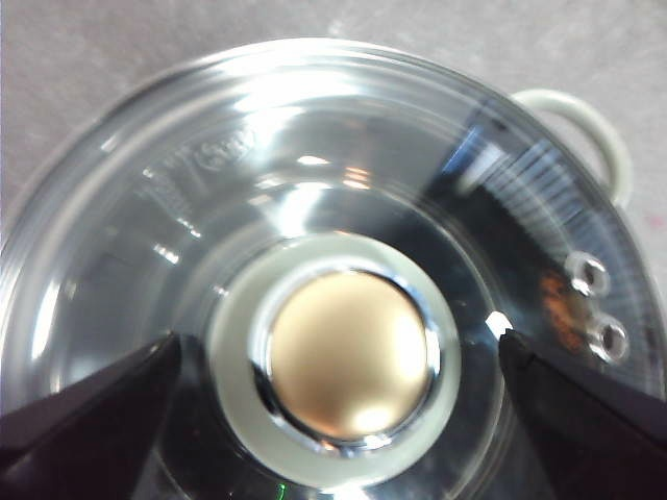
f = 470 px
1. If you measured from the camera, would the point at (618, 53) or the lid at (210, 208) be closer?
the lid at (210, 208)
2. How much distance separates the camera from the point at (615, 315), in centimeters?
18.5 centimeters
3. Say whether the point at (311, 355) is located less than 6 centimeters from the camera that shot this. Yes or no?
no
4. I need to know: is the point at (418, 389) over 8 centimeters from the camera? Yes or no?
yes
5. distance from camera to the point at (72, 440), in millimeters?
85 millimeters
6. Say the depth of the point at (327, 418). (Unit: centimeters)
11.4 centimeters
